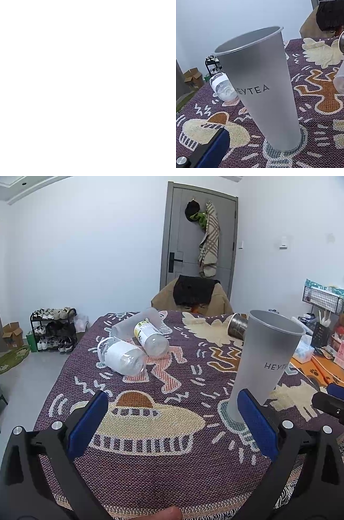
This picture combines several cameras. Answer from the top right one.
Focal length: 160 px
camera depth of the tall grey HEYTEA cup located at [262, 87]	168 millimeters
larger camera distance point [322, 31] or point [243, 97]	point [322, 31]
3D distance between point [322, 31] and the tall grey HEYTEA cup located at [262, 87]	1061 millimeters
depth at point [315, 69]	448 millimeters
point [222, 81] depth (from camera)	435 millimeters
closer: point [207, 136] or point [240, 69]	point [240, 69]
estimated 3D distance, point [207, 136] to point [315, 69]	355 millimeters
